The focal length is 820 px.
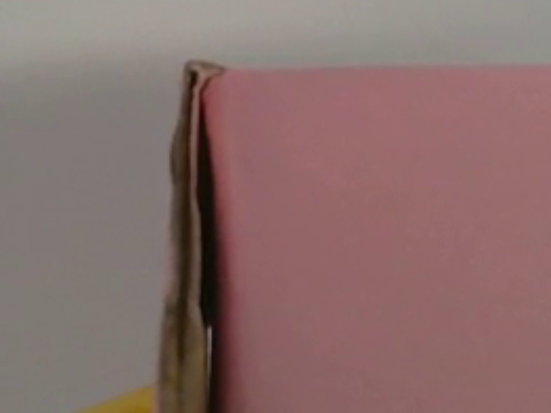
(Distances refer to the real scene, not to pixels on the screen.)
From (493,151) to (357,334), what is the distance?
0.063 feet

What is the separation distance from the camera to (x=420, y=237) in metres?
0.062

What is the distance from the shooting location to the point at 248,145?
64 millimetres

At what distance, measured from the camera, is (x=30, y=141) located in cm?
27.5

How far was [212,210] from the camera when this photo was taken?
0.208 feet

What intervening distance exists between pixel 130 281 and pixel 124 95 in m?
0.078

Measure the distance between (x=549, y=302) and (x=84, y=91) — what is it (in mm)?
257

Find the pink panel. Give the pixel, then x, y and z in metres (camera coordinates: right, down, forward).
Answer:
[537, 332], at (0.018, 0.009, 0.060)

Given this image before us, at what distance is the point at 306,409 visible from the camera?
5.5 centimetres

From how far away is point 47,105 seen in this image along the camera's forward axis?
286mm

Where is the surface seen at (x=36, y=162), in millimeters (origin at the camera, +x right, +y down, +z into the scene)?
(-80, -15, 272)

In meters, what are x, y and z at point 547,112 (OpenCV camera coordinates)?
(0.022, -0.008, 0.069)

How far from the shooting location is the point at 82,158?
281 millimetres

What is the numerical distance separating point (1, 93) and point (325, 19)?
163 millimetres

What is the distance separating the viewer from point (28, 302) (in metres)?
0.244
